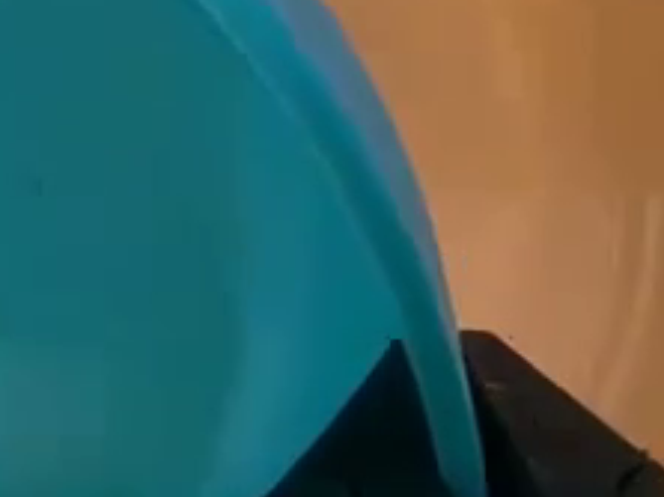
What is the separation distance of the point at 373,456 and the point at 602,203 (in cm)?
10.5

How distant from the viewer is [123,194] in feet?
0.399

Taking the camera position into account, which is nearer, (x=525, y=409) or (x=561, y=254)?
(x=525, y=409)

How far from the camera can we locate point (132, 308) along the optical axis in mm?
128

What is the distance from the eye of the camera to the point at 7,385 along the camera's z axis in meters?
0.134

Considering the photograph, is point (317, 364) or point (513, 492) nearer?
point (513, 492)

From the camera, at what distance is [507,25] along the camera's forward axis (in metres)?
0.159

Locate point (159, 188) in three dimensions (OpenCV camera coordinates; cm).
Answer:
(-2.1, -0.7, 12.0)

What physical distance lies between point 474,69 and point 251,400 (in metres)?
0.070

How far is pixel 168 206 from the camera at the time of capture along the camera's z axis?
121 mm

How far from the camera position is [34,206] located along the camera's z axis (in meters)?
0.124

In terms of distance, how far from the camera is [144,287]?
0.414 ft

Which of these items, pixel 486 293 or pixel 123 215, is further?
pixel 486 293

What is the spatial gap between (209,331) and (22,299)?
0.026 metres

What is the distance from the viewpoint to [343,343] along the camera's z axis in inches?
4.69

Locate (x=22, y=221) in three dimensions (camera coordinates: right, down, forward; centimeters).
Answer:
(-4.0, -0.4, 12.6)

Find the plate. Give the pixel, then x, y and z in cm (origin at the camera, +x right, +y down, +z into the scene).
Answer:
(641, 61), at (5.1, -3.1, 15.7)
